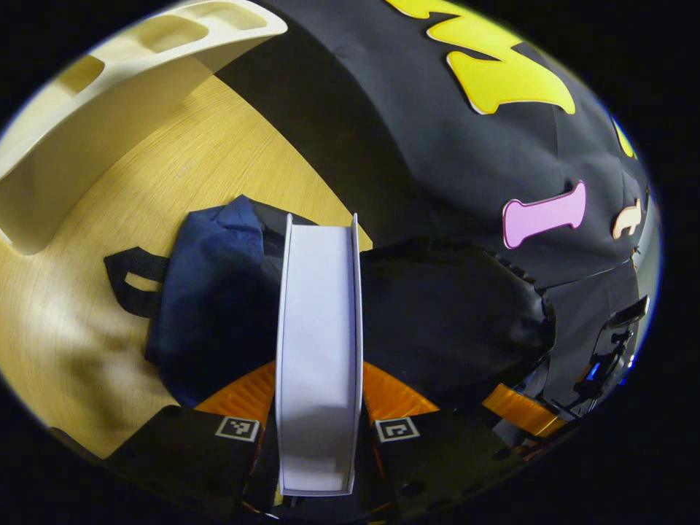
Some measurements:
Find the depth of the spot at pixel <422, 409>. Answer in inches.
~3.1 in
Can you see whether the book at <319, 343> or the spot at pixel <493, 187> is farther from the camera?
the spot at pixel <493, 187>
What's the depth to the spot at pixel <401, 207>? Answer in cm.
~48.7 cm
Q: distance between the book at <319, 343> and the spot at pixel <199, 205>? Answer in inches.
~8.4 in
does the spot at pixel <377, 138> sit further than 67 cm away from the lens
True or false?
false
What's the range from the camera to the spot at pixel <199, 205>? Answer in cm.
~20.3 cm
